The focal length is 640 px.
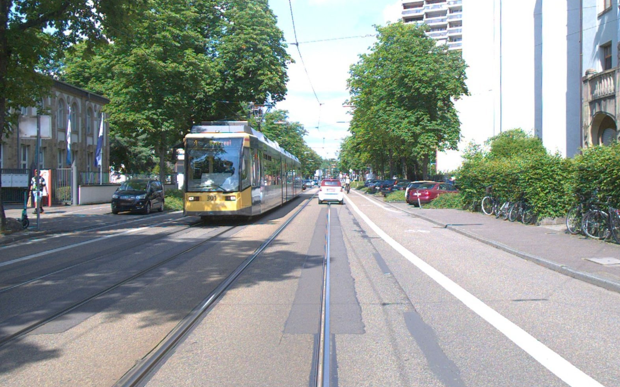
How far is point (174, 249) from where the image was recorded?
568 inches

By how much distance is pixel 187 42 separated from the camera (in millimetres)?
35904

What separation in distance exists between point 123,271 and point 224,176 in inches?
416

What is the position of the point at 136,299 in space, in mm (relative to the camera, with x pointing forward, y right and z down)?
(8397, -2249, 1312)

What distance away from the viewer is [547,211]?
19.7m

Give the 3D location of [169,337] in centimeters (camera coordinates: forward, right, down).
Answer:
(633, -137, 134)

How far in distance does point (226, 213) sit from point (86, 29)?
7876 millimetres

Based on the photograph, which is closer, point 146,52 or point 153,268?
point 153,268

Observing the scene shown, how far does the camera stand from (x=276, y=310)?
24.8ft

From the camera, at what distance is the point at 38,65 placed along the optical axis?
18.0 metres

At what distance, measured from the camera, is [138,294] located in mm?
8757

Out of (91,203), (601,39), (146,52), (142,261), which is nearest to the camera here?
(142,261)

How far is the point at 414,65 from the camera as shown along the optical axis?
144ft

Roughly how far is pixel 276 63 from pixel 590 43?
21.9 meters

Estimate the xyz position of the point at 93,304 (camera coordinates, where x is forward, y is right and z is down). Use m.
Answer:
(8.10, -2.70, 1.31)

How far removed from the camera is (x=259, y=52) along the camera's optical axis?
4468 centimetres

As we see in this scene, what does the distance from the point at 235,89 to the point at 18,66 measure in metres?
25.7

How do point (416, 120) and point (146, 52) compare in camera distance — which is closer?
point (146, 52)

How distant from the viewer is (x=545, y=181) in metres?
19.6

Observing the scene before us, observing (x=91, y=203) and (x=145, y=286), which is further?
(x=91, y=203)

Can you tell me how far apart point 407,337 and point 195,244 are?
9.92 metres

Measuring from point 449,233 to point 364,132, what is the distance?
2090 inches

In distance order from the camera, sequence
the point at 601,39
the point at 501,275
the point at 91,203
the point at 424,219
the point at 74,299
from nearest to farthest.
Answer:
the point at 74,299, the point at 501,275, the point at 424,219, the point at 601,39, the point at 91,203
